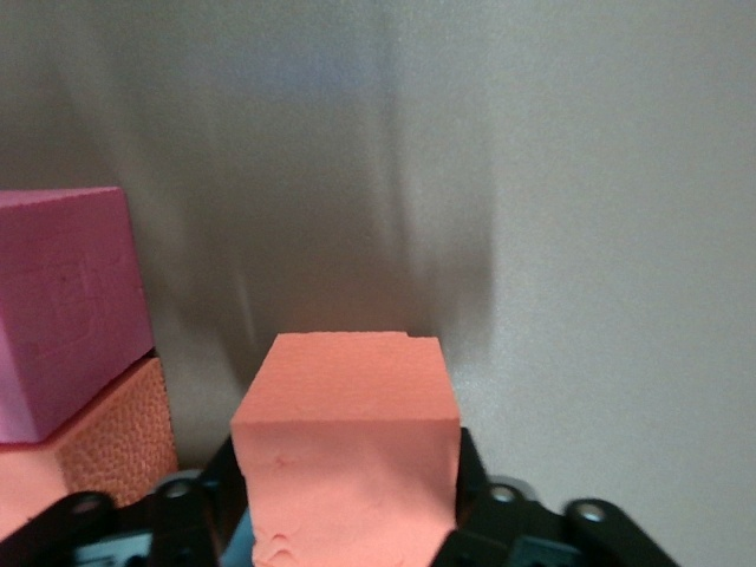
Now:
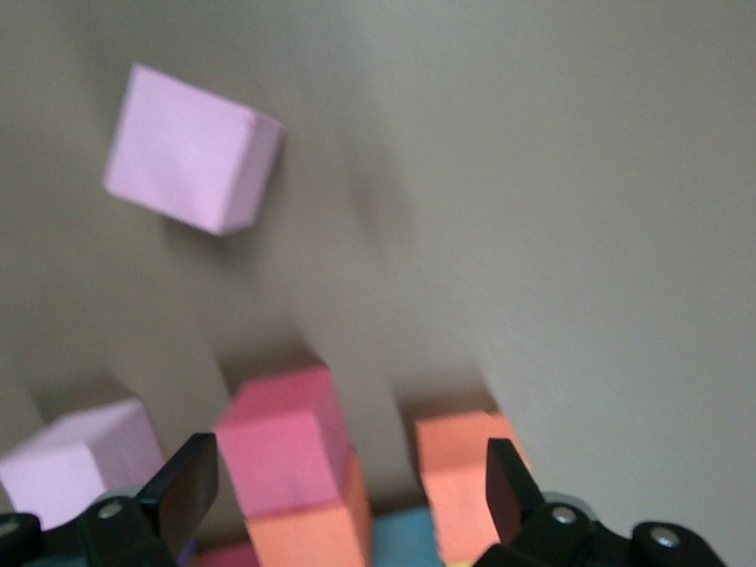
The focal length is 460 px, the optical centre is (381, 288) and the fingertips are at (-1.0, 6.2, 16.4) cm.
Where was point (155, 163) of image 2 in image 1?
out of view
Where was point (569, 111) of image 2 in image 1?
out of view
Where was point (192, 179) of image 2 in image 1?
out of view
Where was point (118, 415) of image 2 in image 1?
out of view
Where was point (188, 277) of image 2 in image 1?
out of view
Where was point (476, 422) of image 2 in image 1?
[385, 346]
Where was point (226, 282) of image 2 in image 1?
out of view
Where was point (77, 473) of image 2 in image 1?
out of view
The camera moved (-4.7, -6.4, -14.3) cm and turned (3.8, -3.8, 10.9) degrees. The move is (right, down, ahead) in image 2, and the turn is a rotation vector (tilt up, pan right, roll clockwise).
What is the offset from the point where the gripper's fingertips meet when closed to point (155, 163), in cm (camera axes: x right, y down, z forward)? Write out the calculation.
Match in image 1: out of view, so can't triangulate
Depth: about 22.3 cm
Right of the camera = (x - centre x) * depth / focal length = (155 - 381) * 22.3 / 460 = -11.0 cm
Down from the camera = (y - centre y) * depth / focal length = (163 - 288) * 22.3 / 460 = -6.1 cm
Offset = (right, down, depth) - fingertips = (-11.0, -6.1, 22.3) - (-1.0, 6.2, 16.4) = (-10.0, -12.3, 5.9) cm
Between the fingers? no
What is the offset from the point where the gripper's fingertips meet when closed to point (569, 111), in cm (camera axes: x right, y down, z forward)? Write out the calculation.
Match in image 1: out of view, so can't triangulate
Depth: about 26.9 cm
Right of the camera: about 11.1 cm
Down from the camera: about -10.5 cm
Offset = (right, down, depth) - fingertips = (11.1, -10.5, 26.9) - (-1.0, 6.2, 16.4) = (12.1, -16.7, 10.5) cm
Between the fingers? no
